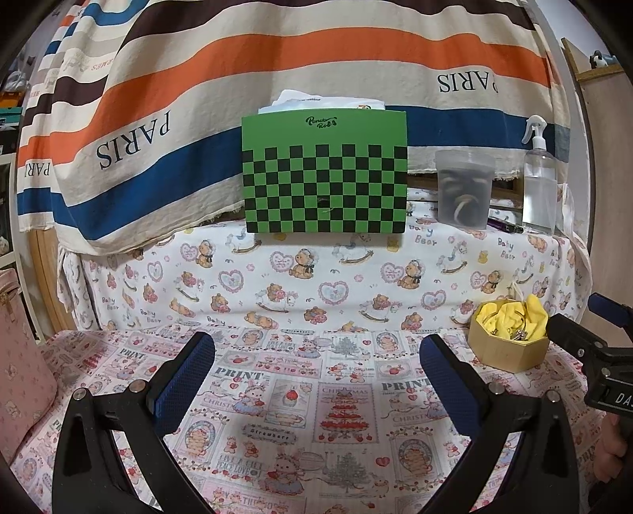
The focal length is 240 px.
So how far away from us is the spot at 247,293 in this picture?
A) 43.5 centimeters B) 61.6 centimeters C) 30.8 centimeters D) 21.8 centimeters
C
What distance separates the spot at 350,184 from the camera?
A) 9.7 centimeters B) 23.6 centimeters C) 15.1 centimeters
B
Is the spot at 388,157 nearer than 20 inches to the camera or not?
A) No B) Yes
B
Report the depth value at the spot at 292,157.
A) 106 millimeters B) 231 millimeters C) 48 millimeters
B
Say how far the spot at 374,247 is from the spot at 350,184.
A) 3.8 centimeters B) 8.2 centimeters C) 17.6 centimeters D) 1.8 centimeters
B
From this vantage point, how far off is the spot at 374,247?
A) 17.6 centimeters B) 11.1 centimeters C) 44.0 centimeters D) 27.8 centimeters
D
